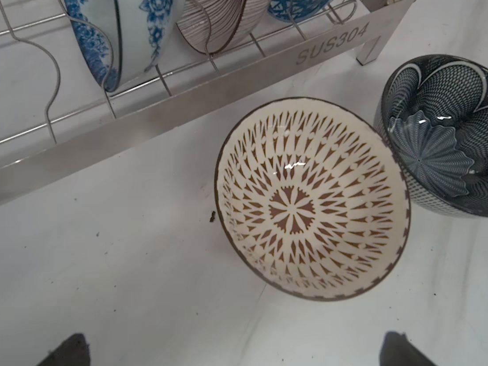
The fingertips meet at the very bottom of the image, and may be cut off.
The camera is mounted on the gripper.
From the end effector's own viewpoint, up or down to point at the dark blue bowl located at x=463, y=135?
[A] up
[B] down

A

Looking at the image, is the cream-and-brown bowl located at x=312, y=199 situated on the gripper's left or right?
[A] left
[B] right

B

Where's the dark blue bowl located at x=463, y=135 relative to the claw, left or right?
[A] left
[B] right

B

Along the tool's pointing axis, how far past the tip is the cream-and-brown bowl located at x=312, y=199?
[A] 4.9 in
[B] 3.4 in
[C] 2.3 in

A

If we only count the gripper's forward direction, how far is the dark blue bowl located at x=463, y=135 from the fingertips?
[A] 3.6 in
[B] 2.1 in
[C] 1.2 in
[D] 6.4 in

D

